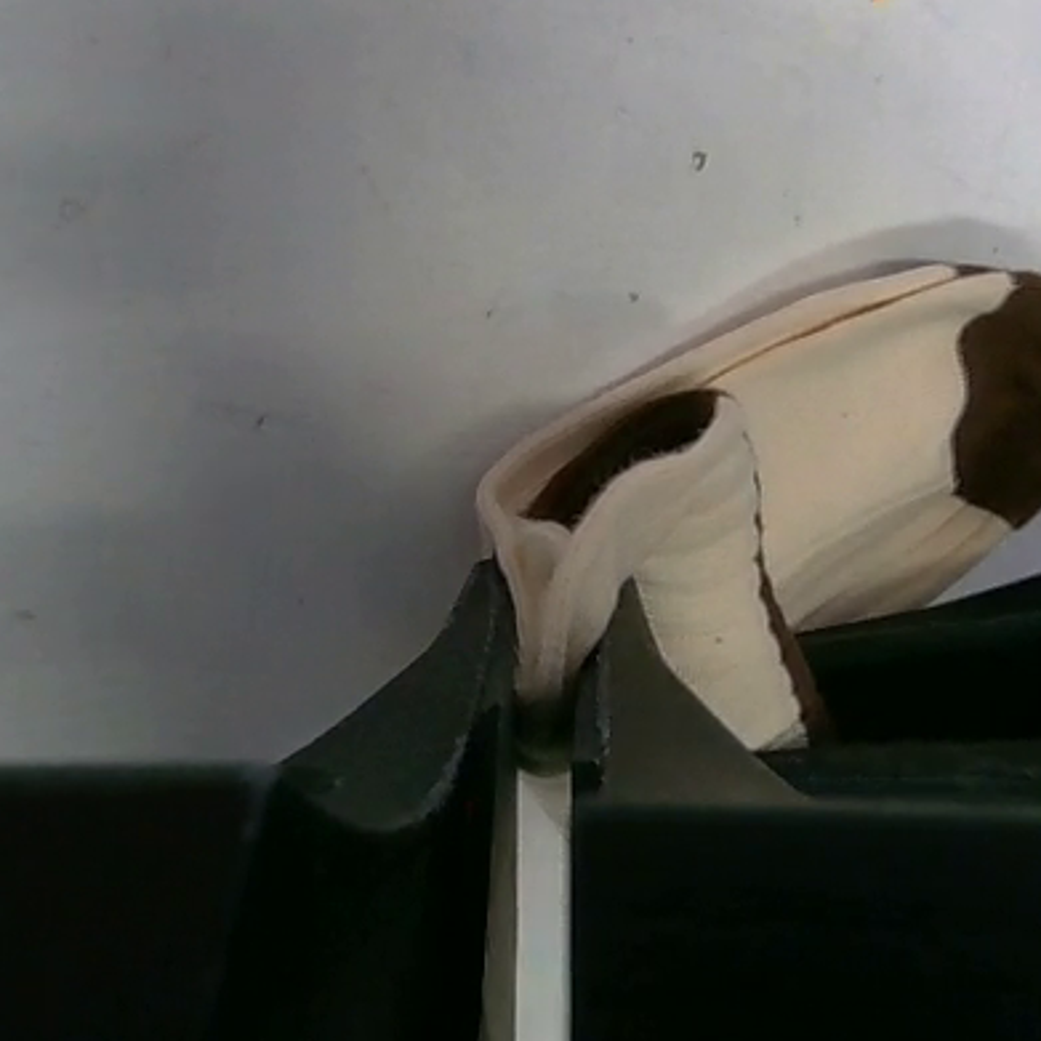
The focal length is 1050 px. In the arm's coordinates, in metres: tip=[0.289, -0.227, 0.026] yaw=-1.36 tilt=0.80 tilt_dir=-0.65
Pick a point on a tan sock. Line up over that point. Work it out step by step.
Tan sock: at (810, 472)
Spot straight below the gripper: (494, 541)
Error right in the image ≈ 0.062 m
Error up in the image ≈ -0.001 m
Image right, in the arm's axes = (cos(yaw), sin(yaw)) = (cos(-1.36), sin(-1.36)) = (0.209, -0.978)
Image up, in the arm's axes = (-sin(yaw), cos(yaw)) = (0.978, 0.209)
Move = error right × image right + error up × image up = 0.062 × (0.209, -0.978) + (-0.001) × (0.978, 0.209) = (0.012, -0.061) m
New position = tip + move = (0.289, -0.227) + (0.012, -0.061) = (0.301, -0.288) m
Distance to move = √(0.012² + (-0.061)²) = 0.062 m
Lined up before moving (within 0.02 m)? 0.062 ≥ 0.02, so no
